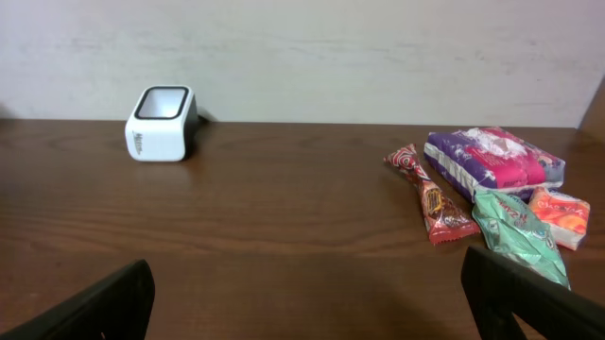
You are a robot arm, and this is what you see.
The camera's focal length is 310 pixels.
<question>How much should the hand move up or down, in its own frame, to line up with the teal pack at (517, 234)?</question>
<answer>Down by 107mm.</answer>
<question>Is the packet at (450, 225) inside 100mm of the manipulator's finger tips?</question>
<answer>No.</answer>
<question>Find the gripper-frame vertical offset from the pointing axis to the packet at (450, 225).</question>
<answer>Down by 124mm.</answer>
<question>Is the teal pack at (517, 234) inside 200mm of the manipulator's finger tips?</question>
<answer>No.</answer>
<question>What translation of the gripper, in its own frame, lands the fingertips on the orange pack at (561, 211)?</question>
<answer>Right by 291mm, then down by 113mm, then forward by 219mm.</answer>
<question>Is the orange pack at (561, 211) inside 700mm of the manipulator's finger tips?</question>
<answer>Yes.</answer>
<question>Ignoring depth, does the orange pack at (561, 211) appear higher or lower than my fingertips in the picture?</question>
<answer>Higher.</answer>
